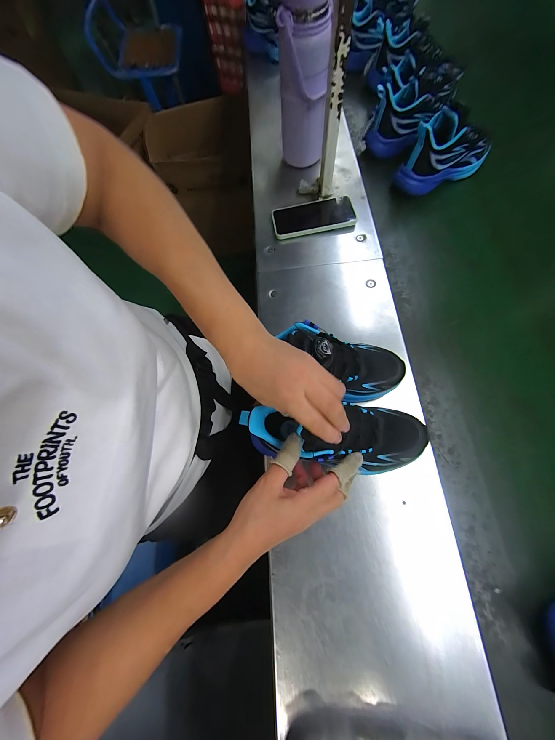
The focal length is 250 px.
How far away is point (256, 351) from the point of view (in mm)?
232

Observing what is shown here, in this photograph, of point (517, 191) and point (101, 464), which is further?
point (517, 191)

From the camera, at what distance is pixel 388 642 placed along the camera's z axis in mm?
287

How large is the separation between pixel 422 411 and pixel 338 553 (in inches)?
9.19

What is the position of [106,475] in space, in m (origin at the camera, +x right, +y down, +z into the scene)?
(-0.111, 0.068, 0.163)

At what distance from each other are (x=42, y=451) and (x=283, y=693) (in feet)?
1.216

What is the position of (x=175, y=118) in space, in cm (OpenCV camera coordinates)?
(-43.6, -108.0, 107.5)

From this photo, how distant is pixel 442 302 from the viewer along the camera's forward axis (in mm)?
444

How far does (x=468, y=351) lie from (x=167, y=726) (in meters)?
1.115

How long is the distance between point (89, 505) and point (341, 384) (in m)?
0.209

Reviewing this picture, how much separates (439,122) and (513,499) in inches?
26.38

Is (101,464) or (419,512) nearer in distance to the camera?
(101,464)

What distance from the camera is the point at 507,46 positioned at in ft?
1.939

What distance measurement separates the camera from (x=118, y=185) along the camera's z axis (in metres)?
0.201

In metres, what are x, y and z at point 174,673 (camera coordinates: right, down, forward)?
(-0.295, 0.870, 0.718)

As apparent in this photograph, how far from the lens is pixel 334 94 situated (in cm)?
38.5

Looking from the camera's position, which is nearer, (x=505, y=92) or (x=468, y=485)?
(x=468, y=485)

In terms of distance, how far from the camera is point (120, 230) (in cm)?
21.9

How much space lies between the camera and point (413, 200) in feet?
1.788

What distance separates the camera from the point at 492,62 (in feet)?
2.009

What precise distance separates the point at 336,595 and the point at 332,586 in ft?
0.033

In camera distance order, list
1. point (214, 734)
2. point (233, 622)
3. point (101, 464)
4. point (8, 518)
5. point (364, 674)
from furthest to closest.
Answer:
point (233, 622) > point (214, 734) > point (364, 674) > point (101, 464) > point (8, 518)

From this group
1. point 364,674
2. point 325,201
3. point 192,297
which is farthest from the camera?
point 325,201
